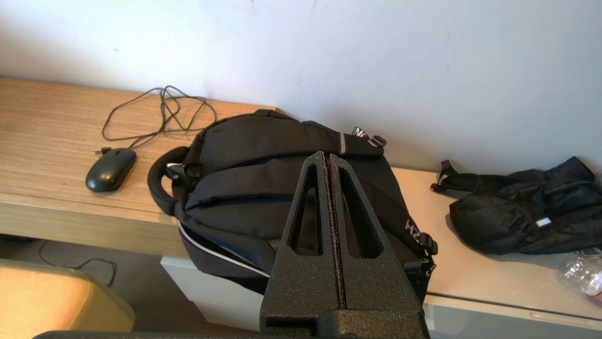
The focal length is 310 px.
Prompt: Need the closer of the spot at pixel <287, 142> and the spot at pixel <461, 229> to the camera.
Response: the spot at pixel <287, 142>

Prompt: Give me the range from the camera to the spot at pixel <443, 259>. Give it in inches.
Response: 28 in

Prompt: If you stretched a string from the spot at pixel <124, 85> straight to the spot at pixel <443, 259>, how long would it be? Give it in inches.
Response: 36 in

